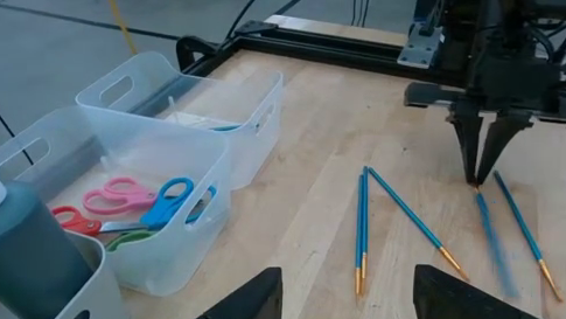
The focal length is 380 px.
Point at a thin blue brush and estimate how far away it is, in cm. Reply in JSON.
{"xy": [495, 244], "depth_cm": 36.4}
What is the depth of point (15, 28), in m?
2.945
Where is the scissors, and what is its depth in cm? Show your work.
Location: (128, 196)
Edge pixels: (83, 201), (150, 190)
Size in the image = sqrt((150 - 83)**2 + (201 - 190)**2) = 68 px
Actual size ~ 6.8 cm
Depth = focal length * actual size / size in the image = 380 * 6.8 / 68 = 38.0 cm
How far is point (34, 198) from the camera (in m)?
0.206
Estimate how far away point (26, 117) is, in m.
2.071
